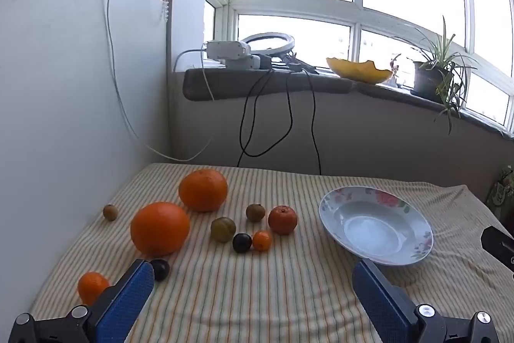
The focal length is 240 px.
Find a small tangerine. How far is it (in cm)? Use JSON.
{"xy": [91, 286], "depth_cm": 18.4}
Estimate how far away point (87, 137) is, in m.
0.29
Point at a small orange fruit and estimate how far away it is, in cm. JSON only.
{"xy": [261, 240], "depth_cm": 28.5}
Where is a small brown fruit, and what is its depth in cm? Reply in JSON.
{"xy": [110, 212], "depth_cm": 31.7}
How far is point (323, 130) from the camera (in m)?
0.57
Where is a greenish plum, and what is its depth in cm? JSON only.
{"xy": [223, 229], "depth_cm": 29.5}
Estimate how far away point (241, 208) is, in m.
0.37
